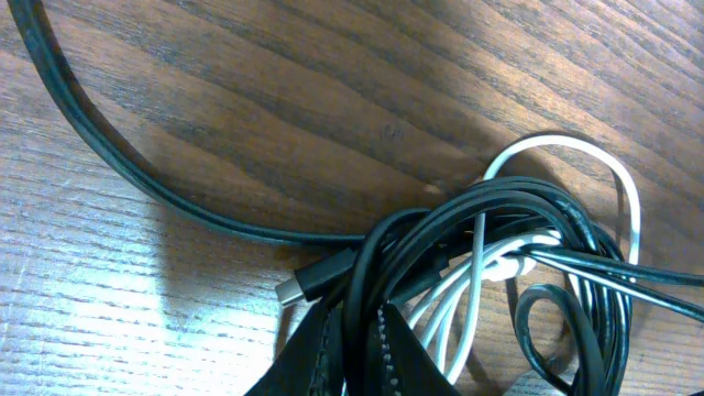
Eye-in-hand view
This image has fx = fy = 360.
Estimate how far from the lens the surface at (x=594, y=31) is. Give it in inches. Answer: 5.0
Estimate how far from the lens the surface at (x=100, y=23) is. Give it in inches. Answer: 3.4
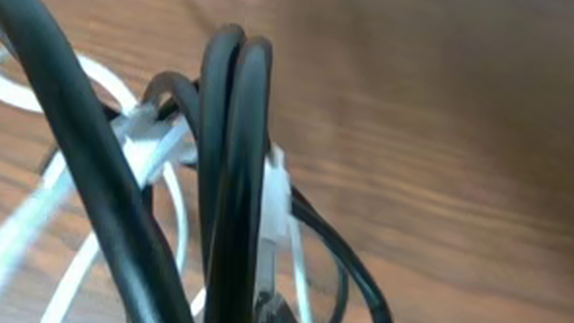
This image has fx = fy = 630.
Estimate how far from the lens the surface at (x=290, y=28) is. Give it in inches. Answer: 12.9
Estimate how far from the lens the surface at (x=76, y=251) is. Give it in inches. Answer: 11.8
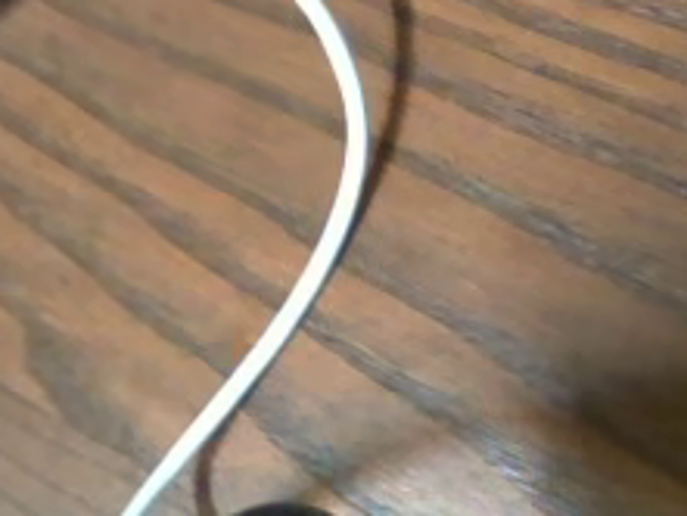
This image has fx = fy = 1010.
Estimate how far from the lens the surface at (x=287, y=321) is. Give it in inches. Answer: 6.1
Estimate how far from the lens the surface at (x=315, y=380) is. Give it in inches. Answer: 6.0
